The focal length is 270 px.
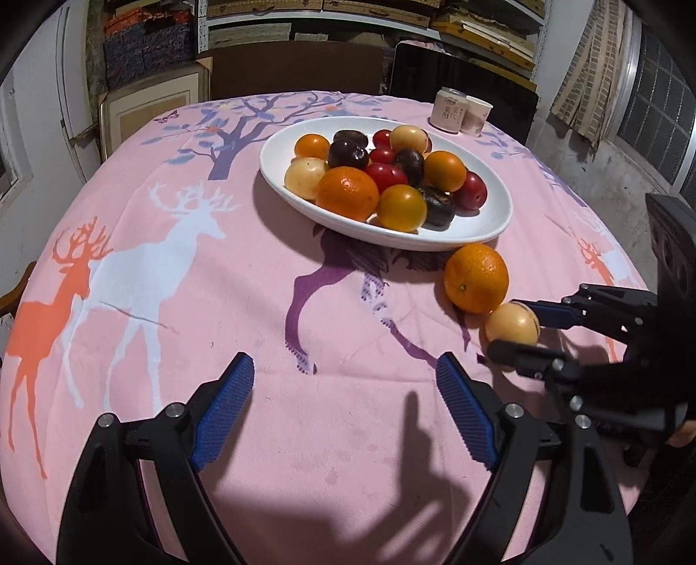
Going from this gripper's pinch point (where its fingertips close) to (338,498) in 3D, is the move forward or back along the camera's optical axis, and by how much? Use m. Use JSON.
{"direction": "back", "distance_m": 0.031}

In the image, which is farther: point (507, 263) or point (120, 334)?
point (507, 263)

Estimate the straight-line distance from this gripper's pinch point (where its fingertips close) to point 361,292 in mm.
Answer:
56

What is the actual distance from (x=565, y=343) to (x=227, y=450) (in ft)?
0.827

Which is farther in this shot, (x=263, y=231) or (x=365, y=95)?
(x=365, y=95)

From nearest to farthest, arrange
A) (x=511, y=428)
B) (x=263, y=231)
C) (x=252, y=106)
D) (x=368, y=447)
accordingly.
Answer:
(x=511, y=428), (x=368, y=447), (x=263, y=231), (x=252, y=106)

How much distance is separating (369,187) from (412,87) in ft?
11.026

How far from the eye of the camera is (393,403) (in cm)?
13.4

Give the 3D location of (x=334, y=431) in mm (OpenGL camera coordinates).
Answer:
(-5, -74, -122)

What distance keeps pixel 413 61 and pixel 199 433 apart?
11.678 feet

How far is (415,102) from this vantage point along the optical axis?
56.1 cm

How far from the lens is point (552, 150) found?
3.757ft

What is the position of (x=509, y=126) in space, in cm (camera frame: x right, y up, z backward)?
(102.6, 99.9, -120.9)

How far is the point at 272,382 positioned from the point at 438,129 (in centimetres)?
54.0

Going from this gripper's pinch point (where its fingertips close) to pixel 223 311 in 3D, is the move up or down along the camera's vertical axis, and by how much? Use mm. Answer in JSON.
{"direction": "up", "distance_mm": 19}

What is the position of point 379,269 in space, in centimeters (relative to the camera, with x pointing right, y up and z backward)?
(2.5, 1.2, -19.2)

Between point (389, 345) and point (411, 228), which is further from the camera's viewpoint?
point (411, 228)

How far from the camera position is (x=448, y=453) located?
11.6 centimetres

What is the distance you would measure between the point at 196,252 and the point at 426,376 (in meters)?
0.178

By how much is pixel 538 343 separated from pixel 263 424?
0.647 ft

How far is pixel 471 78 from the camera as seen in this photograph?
1068 millimetres

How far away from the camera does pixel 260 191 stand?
23.7cm

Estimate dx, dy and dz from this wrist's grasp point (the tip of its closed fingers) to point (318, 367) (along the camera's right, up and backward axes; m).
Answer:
(-0.014, -0.010, -0.012)

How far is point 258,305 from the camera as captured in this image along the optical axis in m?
0.160

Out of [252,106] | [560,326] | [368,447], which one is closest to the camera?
[368,447]

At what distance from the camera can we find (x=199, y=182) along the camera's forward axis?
0.788ft

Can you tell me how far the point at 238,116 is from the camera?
1.186ft
